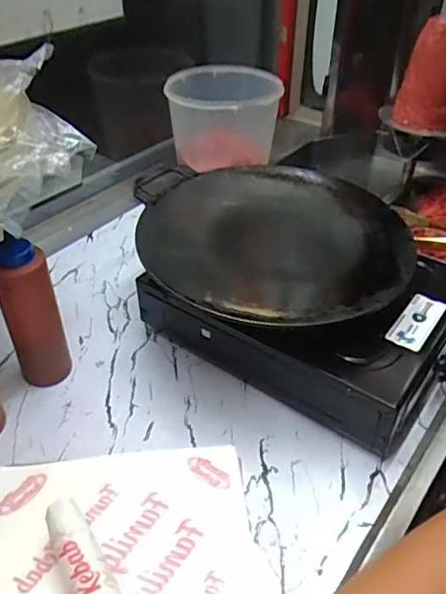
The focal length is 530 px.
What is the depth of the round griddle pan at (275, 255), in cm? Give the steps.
Opposite edges: (134, 241), (414, 243)
True size ≈ 35.9 cm
Apparent size = √((414 - 134)² + (243 - 241)²) = 280 px
Depth = focal length · true size / apparent size = 530 · 35.9 / 280 = 68.0 cm
